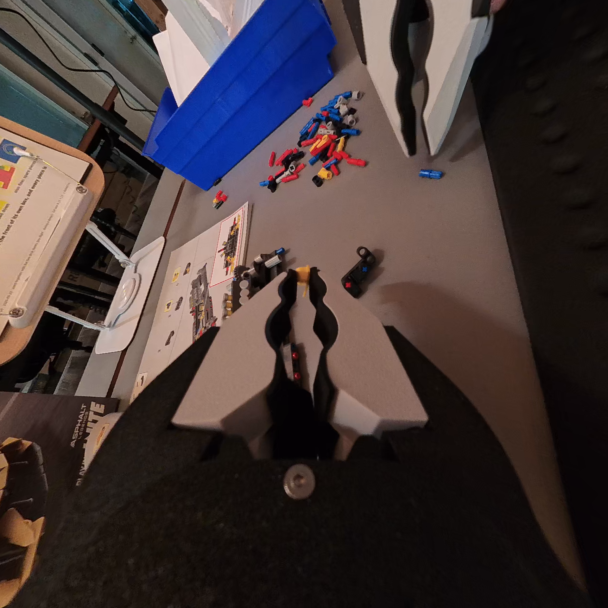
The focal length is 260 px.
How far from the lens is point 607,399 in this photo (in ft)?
0.30

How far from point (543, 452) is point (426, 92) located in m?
0.20

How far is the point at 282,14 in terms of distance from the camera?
0.871 ft

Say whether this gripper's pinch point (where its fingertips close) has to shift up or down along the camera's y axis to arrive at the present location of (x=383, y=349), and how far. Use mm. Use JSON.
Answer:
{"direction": "down", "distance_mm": 30}

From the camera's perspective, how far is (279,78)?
0.32 meters

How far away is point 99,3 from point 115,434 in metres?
6.40

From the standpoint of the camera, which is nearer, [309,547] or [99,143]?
[309,547]

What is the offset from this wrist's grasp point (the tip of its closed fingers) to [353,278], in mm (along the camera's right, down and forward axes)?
(36, -4, 35)

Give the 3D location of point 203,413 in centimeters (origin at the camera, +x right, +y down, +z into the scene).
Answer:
(-2.6, 2.8, 6.6)

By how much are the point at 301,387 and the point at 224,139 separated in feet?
1.22

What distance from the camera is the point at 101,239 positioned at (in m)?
0.45

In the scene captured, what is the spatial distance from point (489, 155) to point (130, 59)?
599.4 cm

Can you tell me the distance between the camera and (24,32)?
3039 mm

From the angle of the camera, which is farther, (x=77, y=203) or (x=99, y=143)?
(x=99, y=143)

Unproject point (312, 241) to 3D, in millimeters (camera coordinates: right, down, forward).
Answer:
(8, -60, 243)

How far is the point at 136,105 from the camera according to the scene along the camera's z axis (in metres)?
3.92

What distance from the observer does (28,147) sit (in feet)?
1.20

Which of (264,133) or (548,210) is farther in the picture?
(264,133)

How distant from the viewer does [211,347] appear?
86mm

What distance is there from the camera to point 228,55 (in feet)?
0.94

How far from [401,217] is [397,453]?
0.581ft

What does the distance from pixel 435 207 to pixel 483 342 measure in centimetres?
9.9

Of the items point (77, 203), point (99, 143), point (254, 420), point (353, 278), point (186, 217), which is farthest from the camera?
point (99, 143)

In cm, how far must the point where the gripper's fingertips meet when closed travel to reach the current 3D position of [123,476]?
11.8

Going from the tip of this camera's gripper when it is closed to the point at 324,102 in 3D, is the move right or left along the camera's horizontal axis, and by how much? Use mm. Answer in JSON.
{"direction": "right", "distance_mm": 26}

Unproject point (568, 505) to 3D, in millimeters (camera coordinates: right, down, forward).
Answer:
(101, 77, 98)

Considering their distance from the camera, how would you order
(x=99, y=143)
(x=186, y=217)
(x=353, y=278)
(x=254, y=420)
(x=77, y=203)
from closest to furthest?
(x=254, y=420) → (x=353, y=278) → (x=77, y=203) → (x=186, y=217) → (x=99, y=143)
